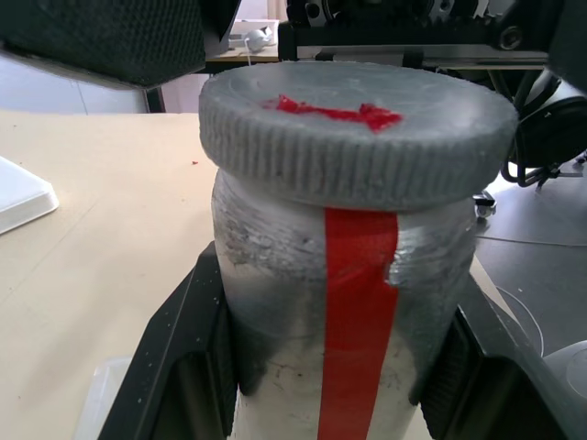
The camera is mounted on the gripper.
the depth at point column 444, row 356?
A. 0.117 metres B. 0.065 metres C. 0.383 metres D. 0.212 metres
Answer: B.
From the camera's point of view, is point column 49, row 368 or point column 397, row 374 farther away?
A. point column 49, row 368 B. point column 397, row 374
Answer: A.
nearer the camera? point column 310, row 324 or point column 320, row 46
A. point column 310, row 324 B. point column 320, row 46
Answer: A.
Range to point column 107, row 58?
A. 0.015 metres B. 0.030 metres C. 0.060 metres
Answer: C.
